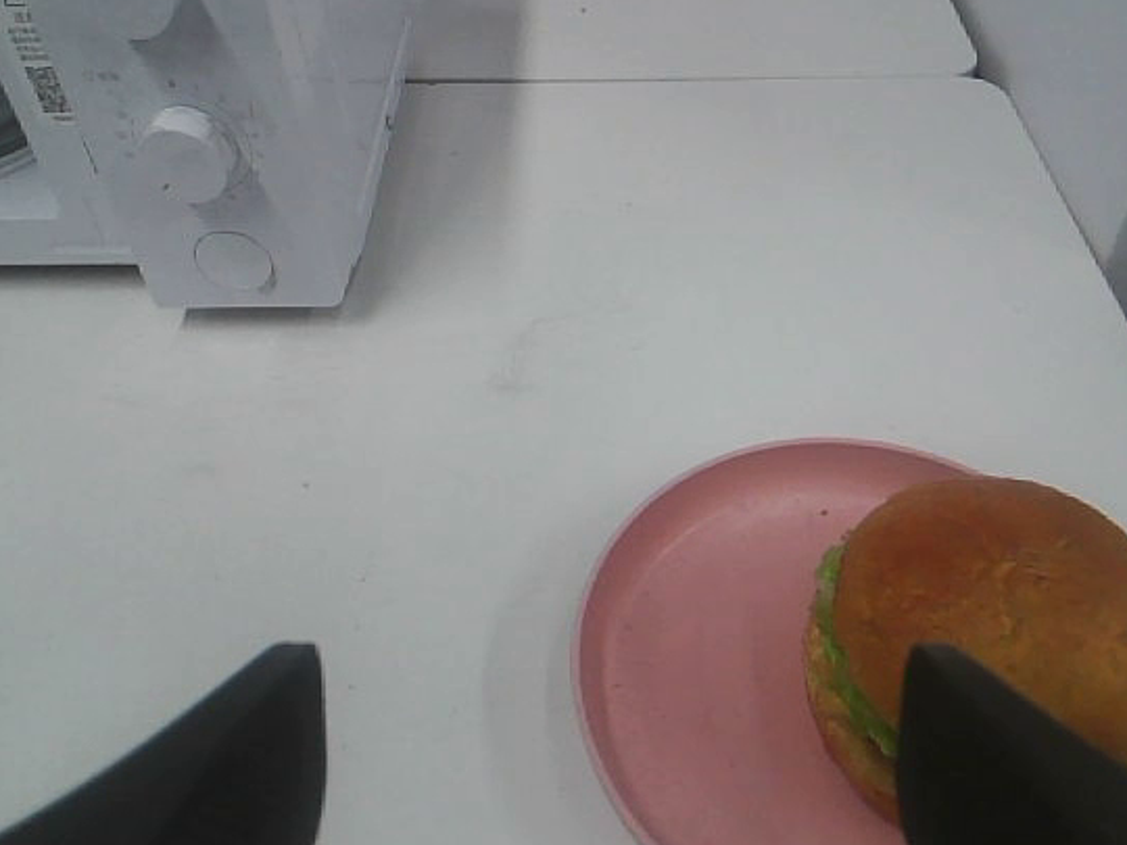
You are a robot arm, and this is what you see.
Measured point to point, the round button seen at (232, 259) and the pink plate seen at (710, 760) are 32.1 cm apart.
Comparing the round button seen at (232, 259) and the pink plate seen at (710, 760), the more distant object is the round button.
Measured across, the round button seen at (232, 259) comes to 3.5 cm.
